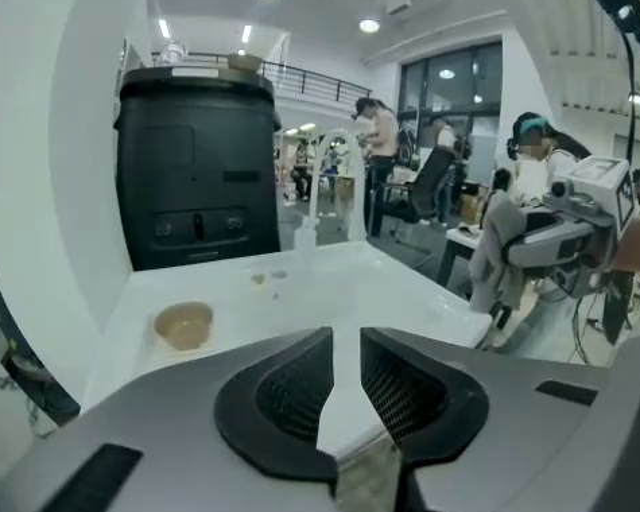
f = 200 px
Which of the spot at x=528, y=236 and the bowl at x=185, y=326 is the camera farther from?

The bowl at x=185, y=326

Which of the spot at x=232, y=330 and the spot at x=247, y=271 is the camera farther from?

The spot at x=247, y=271

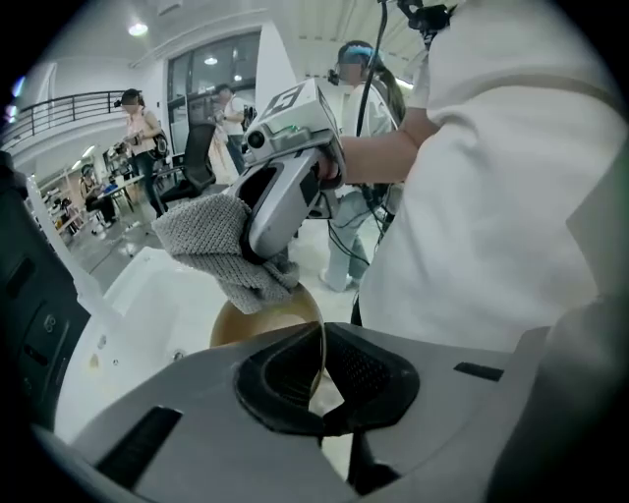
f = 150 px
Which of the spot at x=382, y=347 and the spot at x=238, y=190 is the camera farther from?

The spot at x=238, y=190

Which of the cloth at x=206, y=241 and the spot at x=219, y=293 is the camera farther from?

The spot at x=219, y=293

